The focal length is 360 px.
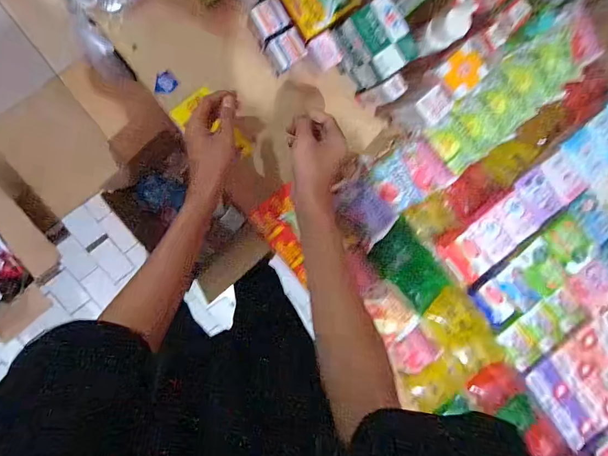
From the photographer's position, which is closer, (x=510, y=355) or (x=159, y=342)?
(x=159, y=342)

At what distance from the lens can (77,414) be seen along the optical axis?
1.057 ft

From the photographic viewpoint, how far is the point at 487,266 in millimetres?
615

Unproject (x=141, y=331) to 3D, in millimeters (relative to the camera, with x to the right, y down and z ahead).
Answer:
(-178, 111, 377)

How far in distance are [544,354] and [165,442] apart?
63.1cm

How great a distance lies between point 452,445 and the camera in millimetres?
370

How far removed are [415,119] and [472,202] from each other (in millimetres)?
192

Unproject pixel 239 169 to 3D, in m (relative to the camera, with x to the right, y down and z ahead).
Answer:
(-0.102, -0.091, 0.537)

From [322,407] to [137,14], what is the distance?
573 mm

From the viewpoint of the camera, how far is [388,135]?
58.0 cm

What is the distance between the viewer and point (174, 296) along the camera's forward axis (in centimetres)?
40.1

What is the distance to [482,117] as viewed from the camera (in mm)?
558

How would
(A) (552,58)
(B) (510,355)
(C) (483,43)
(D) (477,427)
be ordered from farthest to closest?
1. (B) (510,355)
2. (A) (552,58)
3. (C) (483,43)
4. (D) (477,427)

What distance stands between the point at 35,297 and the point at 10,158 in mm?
493

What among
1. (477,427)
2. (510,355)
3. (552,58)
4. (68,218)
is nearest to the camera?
(477,427)

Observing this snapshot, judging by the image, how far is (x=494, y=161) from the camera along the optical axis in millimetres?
602

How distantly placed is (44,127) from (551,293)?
1503 millimetres

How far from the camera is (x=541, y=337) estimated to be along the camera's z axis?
26.69 inches

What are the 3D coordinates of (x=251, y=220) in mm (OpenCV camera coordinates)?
(-85, -14, 554)

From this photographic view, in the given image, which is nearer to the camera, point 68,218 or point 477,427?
point 477,427

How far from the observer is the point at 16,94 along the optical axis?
127.4 cm

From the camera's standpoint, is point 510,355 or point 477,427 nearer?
point 477,427

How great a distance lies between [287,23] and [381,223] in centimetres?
31.2
